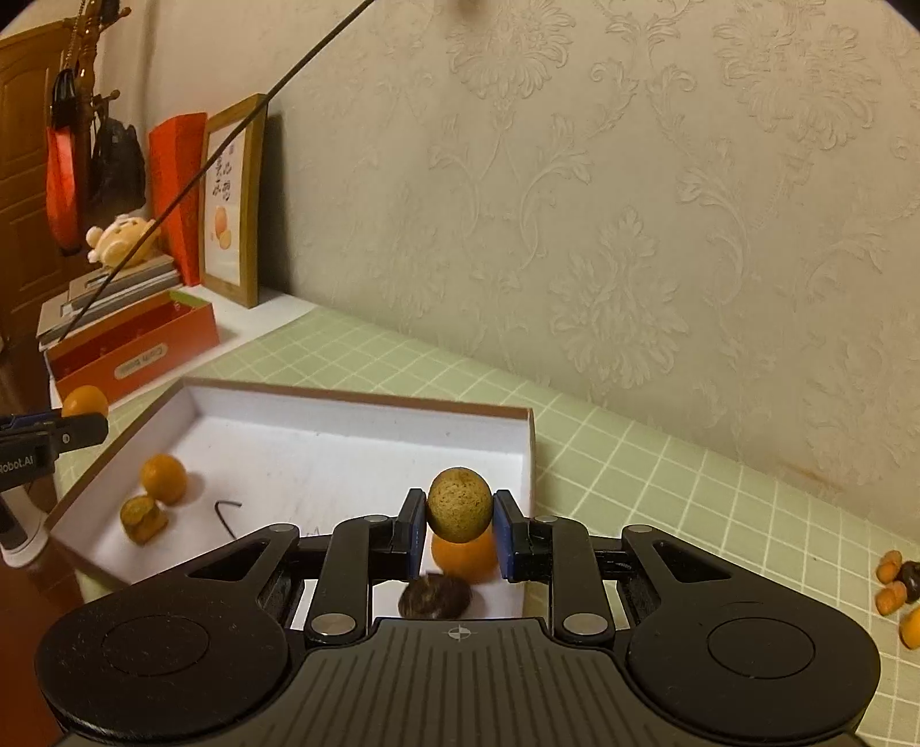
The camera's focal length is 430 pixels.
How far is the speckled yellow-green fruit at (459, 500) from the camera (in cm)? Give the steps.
Actual size ~ 2.4 cm
Endpoints: (459, 467), (459, 542)
Size in pixels = 542 - 467 = 75 px
Distance = focal length * actual size / size in pixels = 430 * 2.4 / 75 = 13.8 cm
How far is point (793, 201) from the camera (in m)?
0.227
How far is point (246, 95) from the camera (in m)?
0.556
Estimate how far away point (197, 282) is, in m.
0.758
